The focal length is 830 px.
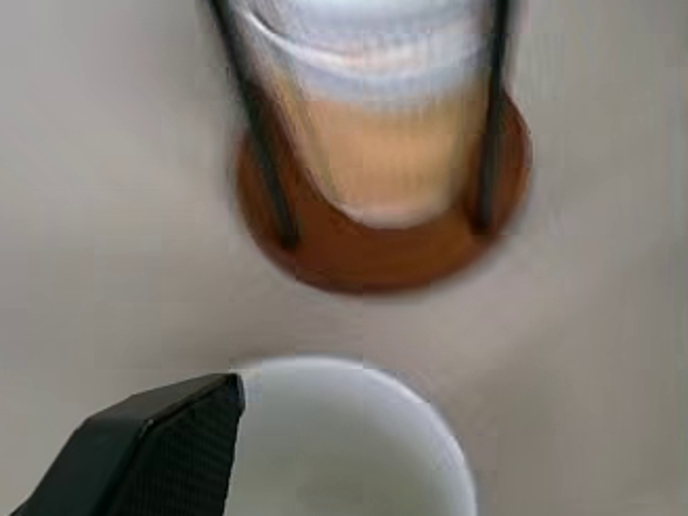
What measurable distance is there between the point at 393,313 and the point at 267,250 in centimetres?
4.7

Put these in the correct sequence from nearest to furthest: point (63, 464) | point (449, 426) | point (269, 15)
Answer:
point (63, 464) < point (269, 15) < point (449, 426)

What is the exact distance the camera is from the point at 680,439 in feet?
0.81

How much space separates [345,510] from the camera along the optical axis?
22.5cm

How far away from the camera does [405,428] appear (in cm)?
17.3

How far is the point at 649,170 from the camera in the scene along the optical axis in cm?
28.9

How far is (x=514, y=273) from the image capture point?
0.905 feet

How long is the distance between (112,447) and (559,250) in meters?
0.23

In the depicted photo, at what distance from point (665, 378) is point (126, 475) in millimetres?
222

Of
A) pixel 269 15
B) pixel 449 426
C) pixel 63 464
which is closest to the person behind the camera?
pixel 63 464

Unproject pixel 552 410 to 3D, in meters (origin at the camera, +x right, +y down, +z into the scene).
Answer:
(0.066, 0.048, 0.254)

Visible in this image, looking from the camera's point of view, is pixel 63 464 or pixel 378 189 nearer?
pixel 63 464

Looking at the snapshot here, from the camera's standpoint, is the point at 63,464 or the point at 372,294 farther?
the point at 372,294

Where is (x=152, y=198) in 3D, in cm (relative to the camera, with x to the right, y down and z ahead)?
(-6.6, -2.0, 30.0)

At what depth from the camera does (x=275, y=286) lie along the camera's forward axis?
28.1 centimetres

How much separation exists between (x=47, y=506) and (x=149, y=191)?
0.790 ft

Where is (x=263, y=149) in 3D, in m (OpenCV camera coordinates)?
(-0.021, -0.029, 0.230)

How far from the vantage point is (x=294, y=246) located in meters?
0.28

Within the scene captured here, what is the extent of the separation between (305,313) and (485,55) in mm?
107

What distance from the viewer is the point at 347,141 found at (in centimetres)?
23.3

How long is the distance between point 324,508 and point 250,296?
0.269 ft

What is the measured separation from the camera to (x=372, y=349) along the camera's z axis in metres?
0.27

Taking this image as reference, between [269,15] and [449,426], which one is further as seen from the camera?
[449,426]
